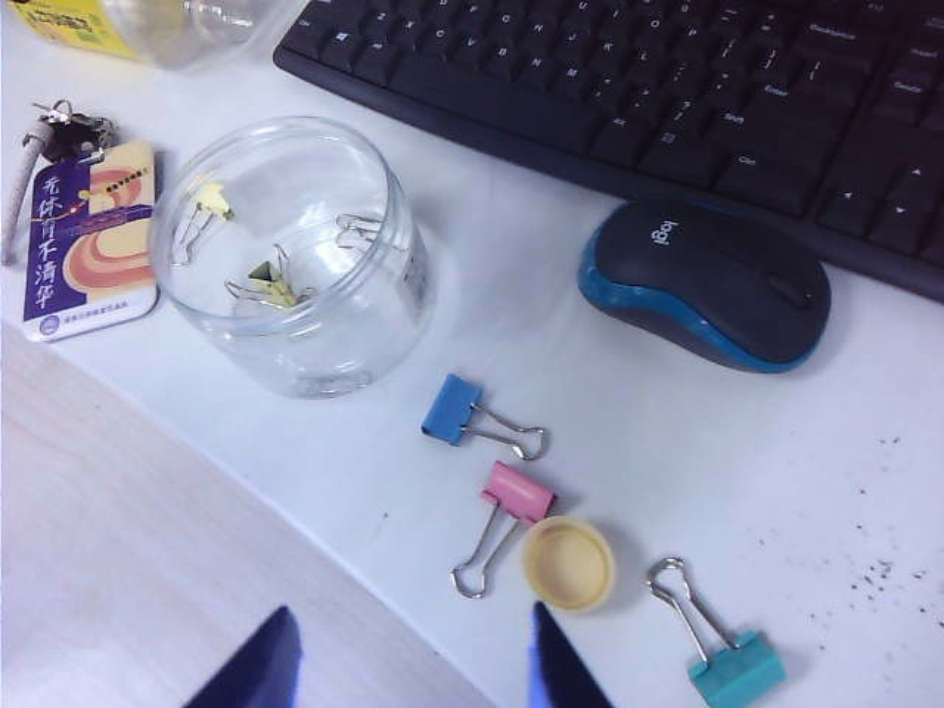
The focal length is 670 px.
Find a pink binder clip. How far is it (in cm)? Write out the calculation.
Location: (509, 490)
Edges: (467, 596), (526, 478)
Size in pixels = sqrt((526 - 467)**2 + (596 - 478)**2) = 132 px
Actual size ~ 4.8 cm
Distance from the camera = focal length * actual size / size in pixels = 670 * 4.8 / 132 = 24.4 cm
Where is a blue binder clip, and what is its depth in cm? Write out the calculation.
Location: (457, 401)
Edges: (434, 401), (540, 456)
Size in pixels = sqrt((540 - 434)**2 + (456 - 401)**2) = 119 px
Actual size ~ 4.8 cm
Distance from the camera = focal length * actual size / size in pixels = 670 * 4.8 / 119 = 27.0 cm
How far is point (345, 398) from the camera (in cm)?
29.0
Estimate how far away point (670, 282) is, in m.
0.253
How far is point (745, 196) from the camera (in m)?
0.281
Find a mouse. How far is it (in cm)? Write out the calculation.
Location: (716, 280)
Edges: (598, 229), (823, 329)
Size in pixels = sqrt((823 - 598)**2 + (329 - 229)**2) = 246 px
Actual size ~ 9.3 cm
Distance from the camera = focal length * actual size / size in pixels = 670 * 9.3 / 246 = 25.3 cm
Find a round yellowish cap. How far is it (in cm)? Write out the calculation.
Location: (568, 561)
Edges: (522, 563), (614, 563)
Size in pixels = 614 - 522 = 92 px
Actual size ~ 3.2 cm
Distance from the camera = focal length * actual size / size in pixels = 670 * 3.2 / 92 = 23.3 cm
